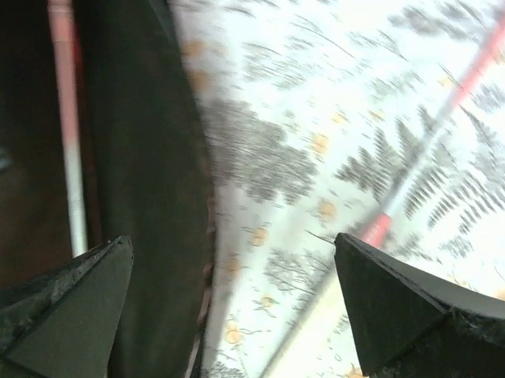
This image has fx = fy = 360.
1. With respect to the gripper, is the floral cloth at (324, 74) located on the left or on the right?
right
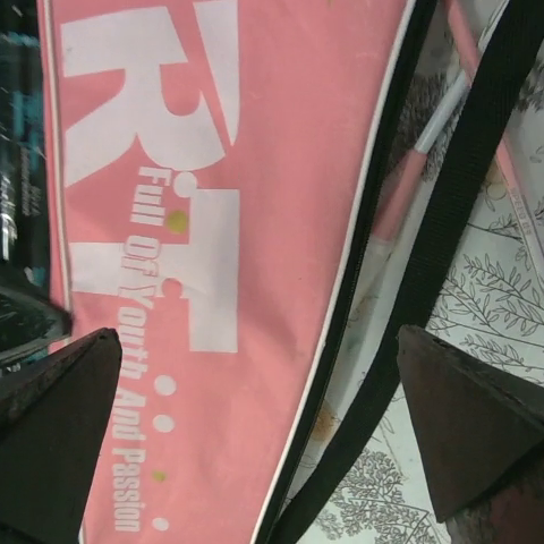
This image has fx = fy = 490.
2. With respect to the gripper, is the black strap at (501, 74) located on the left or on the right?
right
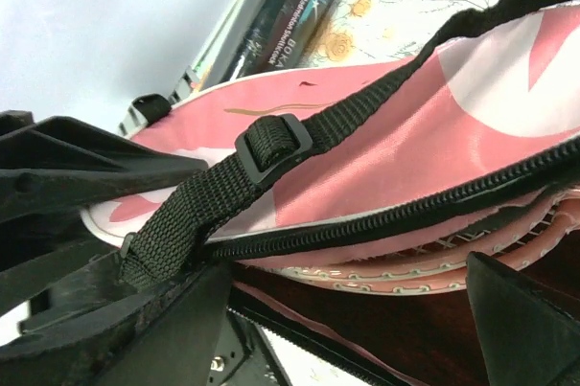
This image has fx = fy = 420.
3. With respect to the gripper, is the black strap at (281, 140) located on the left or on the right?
left
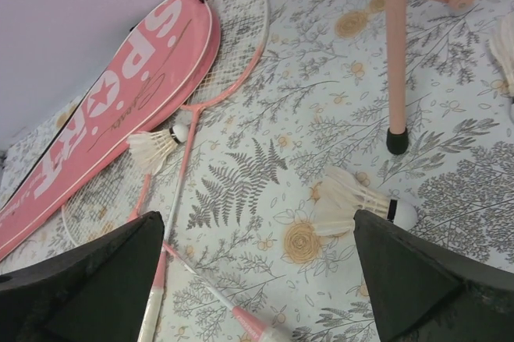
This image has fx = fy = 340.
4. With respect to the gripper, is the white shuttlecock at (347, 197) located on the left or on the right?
right
